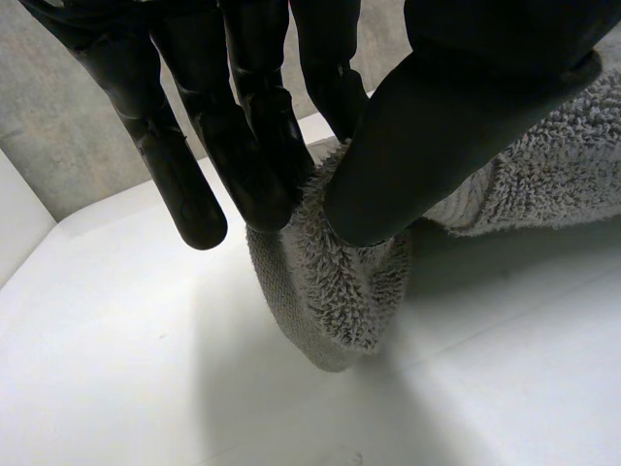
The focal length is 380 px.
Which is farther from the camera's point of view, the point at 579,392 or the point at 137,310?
the point at 137,310

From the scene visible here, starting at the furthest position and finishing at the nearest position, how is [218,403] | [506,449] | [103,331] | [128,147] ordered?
[128,147] → [103,331] → [218,403] → [506,449]

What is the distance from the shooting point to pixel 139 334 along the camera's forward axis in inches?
9.99

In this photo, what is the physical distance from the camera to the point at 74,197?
0.610 metres

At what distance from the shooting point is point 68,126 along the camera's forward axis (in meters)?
0.567

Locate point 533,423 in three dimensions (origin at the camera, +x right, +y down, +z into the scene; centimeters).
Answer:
(7.4, 6.3, 12.7)

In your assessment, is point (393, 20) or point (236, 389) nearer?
point (236, 389)

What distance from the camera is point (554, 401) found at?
0.130m

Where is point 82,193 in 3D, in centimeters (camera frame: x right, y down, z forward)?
(-36.9, -6.9, 61.1)

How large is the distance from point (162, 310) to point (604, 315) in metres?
0.254

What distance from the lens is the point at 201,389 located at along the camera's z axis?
192 millimetres

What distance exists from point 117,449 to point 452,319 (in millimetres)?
168

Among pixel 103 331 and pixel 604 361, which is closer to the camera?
pixel 604 361

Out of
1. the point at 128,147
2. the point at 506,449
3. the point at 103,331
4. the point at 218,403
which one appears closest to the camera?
the point at 506,449

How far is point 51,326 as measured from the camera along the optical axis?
12.05 inches

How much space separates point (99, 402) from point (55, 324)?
134 millimetres

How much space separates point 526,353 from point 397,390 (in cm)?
5.3

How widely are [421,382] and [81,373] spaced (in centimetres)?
21.1

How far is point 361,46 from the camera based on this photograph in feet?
2.045

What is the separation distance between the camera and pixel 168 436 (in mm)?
174

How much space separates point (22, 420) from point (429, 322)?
0.778 feet

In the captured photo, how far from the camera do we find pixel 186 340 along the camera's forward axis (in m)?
0.231

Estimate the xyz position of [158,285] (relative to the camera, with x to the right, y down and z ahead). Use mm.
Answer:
(-122, 40, 303)
